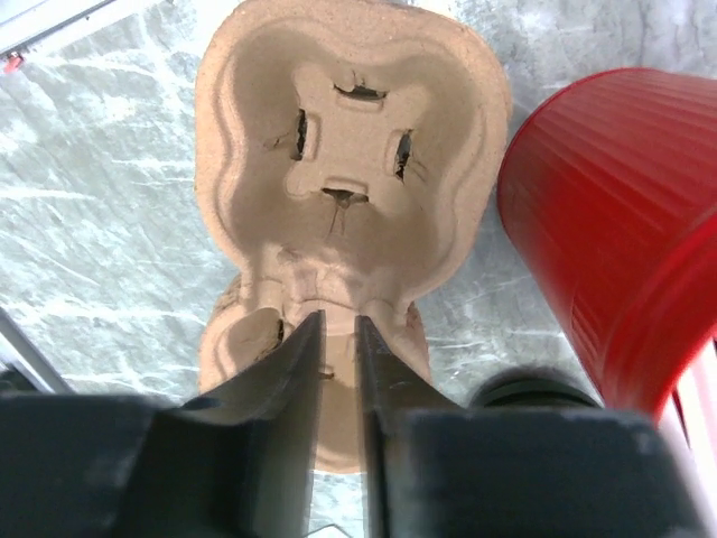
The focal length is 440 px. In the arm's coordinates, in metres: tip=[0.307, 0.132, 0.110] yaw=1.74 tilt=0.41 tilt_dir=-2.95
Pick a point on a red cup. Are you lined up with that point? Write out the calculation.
Red cup: pixel (608, 176)
Spot straight below the gripper: (342, 292)
Offset right in the picture ≈ 0.082 m
Offset up in the picture ≈ 0.050 m
Picture right, in the arm's axes = (cos(yaw), sin(yaw)) = (cos(1.74), sin(1.74)) = (-0.168, 0.986)
Picture up, in the arm's axes = (-sin(yaw), cos(yaw)) = (-0.986, -0.168)
Move = offset right × picture right + offset up × picture up = 0.082 × (-0.168, 0.986) + 0.050 × (-0.986, -0.168) = (-0.063, 0.072) m
Target = tip + move = (0.307, 0.132) + (-0.063, 0.072) = (0.244, 0.204) m
Length of the move = √((-0.063)² + 0.072²) = 0.096 m
Lined up (within 0.02 m)? 0.096 ≥ 0.02, so no
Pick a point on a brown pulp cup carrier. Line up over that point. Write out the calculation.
Brown pulp cup carrier: pixel (352, 117)
Spot straight below the gripper: (342, 292)
Offset right in the picture ≈ 0.002 m
Offset up in the picture ≈ 0.061 m
Picture right, in the arm's axes = (cos(yaw), sin(yaw)) = (cos(1.74), sin(1.74)) = (-0.168, 0.986)
Picture up, in the arm's axes = (-sin(yaw), cos(yaw)) = (-0.986, -0.168)
Move = offset right × picture right + offset up × picture up = 0.002 × (-0.168, 0.986) + 0.061 × (-0.986, -0.168) = (-0.060, -0.008) m
Target = tip + move = (0.307, 0.132) + (-0.060, -0.008) = (0.247, 0.124) m
Length of the move = √((-0.060)² + (-0.008)²) = 0.061 m
Lined up before moving (within 0.02 m)? 0.061 ≥ 0.02, so no
